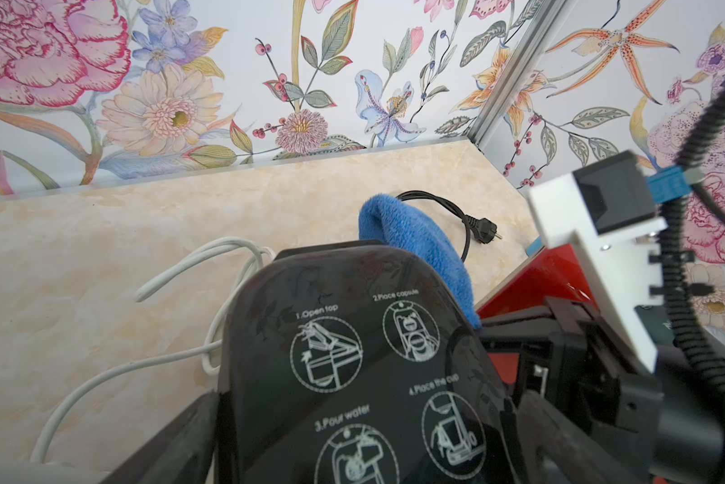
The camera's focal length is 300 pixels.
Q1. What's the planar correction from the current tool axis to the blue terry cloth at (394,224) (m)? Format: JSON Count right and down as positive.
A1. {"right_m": 0.014, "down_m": -0.015}

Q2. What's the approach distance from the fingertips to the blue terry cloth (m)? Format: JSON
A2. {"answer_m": 0.100}

